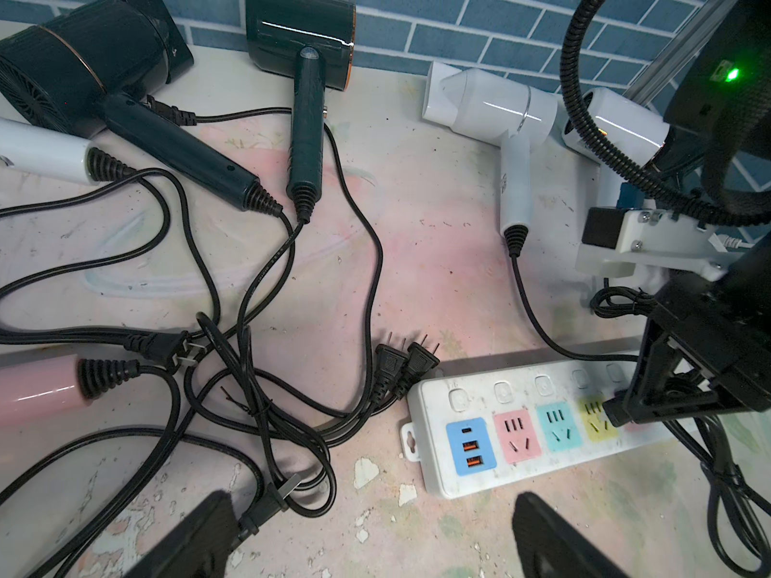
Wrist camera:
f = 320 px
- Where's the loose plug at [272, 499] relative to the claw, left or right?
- My answer: left.
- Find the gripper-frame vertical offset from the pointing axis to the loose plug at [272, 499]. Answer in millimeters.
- Shift 99 mm down.
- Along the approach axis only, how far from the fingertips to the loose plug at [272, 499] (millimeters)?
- 66 mm more.
